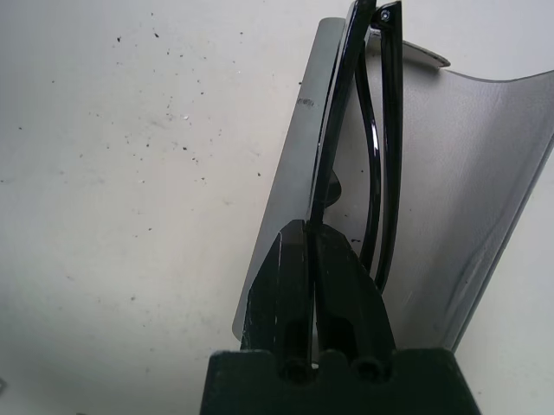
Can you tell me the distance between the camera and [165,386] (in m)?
0.206

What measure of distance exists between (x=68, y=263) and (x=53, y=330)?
48 millimetres

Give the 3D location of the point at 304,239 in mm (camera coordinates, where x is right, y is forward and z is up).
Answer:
(10, 111, -11)

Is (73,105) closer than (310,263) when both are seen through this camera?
No

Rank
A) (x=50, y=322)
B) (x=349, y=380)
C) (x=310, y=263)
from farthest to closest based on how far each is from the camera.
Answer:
(x=50, y=322) > (x=310, y=263) > (x=349, y=380)

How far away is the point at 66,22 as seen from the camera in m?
0.163

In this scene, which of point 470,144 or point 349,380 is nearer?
point 349,380

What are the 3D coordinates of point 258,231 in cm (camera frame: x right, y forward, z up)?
(-0.9, 17.9, -1.4)

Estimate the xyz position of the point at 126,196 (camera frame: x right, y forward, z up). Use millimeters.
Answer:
(-79, 181, 5)

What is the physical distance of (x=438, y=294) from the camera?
0.169 m

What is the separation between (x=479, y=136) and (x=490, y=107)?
13 millimetres

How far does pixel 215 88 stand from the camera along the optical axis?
16.5 centimetres

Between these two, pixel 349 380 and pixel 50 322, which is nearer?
pixel 349 380

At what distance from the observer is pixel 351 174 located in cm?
17.0

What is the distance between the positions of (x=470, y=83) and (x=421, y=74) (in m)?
0.023

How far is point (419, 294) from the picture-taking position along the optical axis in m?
0.176

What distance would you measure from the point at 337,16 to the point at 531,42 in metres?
0.087

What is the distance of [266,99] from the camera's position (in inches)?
6.48

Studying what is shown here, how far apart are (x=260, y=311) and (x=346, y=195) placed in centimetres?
10.3

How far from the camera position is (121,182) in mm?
179

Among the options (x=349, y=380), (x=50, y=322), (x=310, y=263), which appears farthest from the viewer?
(x=50, y=322)

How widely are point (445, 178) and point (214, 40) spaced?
0.130m

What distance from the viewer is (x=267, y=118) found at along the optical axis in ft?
0.546
